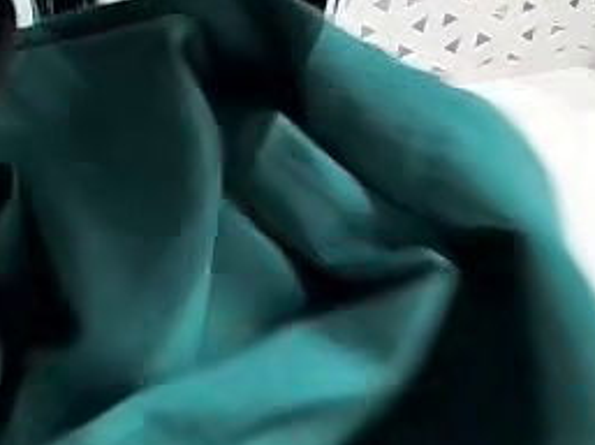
[request] distance camera the surface at (533, 205)
[reply] 11.6 cm.
[request] Camera-to-surface at (403, 168) range?
[reply] 10.7 cm.
[request] please estimate depth for the surface at (272, 406)
[reply] 9.8 cm.
[request] Tell me if the surface at (202, 31) is beyond 20 cm from the camera. Write 1 for yes and 0 for no.
[reply] 0
[request] If I drew a straight line from the surface at (360, 68) to the surface at (403, 168), how long would it be?
[reply] 1.5 cm.
